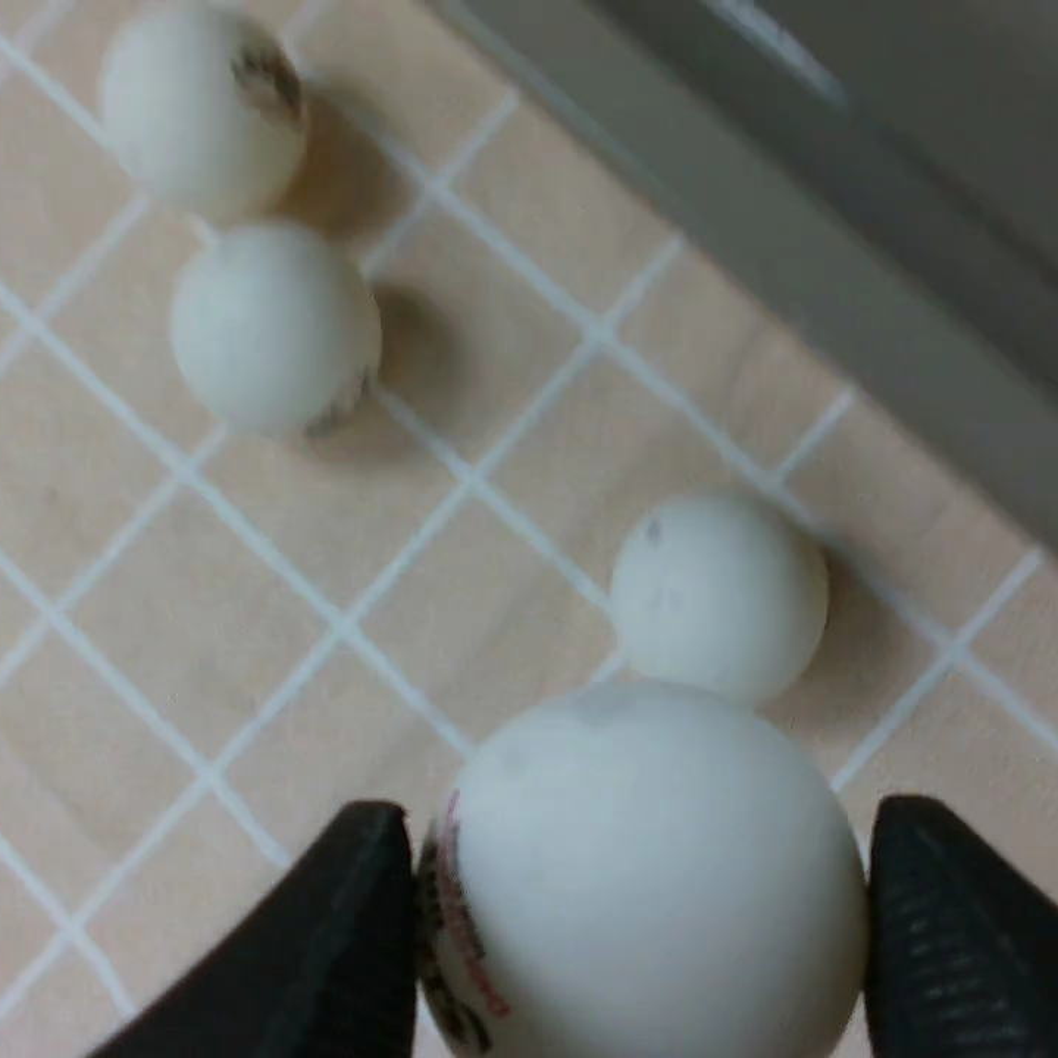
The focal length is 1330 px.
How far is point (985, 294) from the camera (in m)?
0.267
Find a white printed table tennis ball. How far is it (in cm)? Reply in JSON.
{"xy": [641, 854], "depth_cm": 10.1}
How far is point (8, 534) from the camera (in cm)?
28.6
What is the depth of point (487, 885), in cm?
10.4
